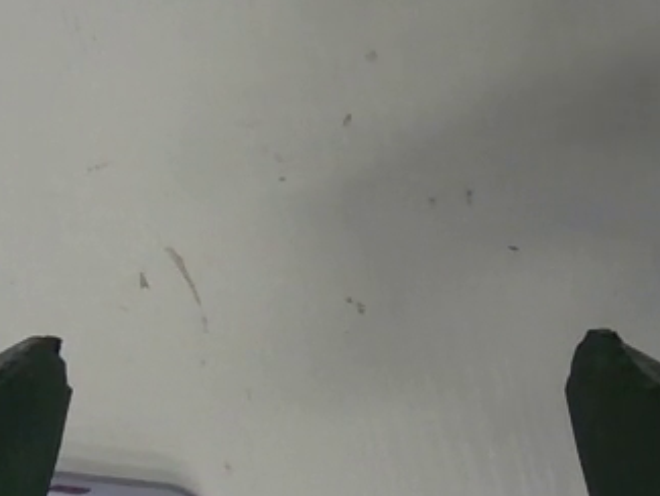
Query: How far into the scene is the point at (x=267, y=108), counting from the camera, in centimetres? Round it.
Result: 23 cm
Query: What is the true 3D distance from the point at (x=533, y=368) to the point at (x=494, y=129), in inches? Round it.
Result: 2 in
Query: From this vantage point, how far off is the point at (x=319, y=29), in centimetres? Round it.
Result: 22 cm
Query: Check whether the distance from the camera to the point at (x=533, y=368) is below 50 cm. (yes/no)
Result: yes
